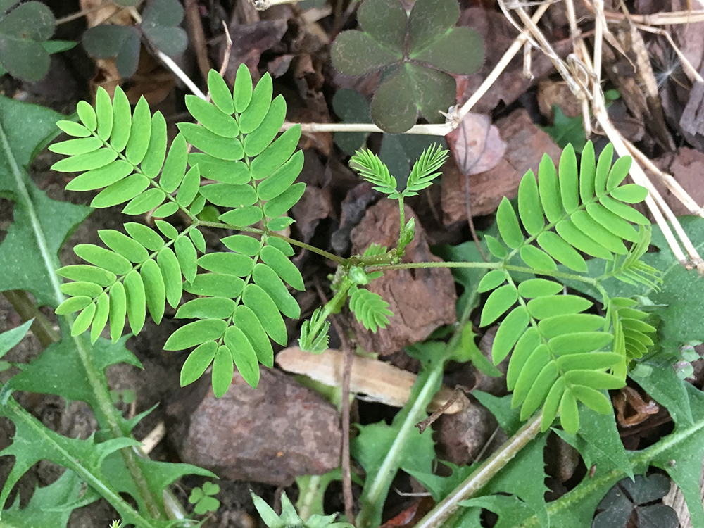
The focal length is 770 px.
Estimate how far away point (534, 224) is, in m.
0.166
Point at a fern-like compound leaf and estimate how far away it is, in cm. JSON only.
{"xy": [183, 253], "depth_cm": 15.9}
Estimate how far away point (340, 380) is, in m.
0.211
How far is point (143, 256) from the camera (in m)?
0.156
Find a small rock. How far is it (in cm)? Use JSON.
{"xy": [257, 430], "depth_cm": 20.3}
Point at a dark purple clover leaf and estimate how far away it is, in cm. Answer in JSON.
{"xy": [115, 46], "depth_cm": 19.1}
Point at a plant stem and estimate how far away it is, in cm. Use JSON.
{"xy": [283, 237], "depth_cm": 16.4}
